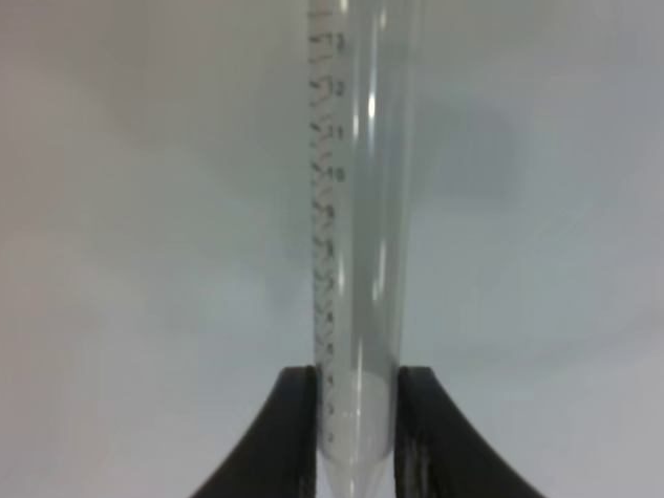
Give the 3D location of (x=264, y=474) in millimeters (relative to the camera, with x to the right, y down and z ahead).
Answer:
(-10, 32, 90)

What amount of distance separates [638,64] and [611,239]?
50mm

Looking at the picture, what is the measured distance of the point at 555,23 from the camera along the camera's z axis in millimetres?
175

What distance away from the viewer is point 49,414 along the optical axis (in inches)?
8.44

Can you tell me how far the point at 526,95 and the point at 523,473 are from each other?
126 millimetres

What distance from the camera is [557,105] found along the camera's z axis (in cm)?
18.1

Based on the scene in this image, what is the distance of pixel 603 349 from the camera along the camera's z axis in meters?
0.200

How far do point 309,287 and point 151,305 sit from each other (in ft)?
0.169

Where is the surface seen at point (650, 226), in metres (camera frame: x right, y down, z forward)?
(0.094, -0.006, 0.189)

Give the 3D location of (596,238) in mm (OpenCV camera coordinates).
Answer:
(79, -3, 191)

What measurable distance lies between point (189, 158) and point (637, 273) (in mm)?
139

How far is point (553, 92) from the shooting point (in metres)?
0.180

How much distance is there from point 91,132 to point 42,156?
1.7cm

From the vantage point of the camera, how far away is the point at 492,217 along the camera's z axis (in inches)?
7.50

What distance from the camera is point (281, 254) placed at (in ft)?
0.645

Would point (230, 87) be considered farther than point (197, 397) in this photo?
No

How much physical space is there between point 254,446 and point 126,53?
130 millimetres

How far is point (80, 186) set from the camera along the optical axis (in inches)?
7.64

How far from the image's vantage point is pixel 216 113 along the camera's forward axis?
186mm

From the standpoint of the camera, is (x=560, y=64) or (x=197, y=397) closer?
(x=560, y=64)

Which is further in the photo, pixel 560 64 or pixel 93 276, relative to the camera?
pixel 93 276
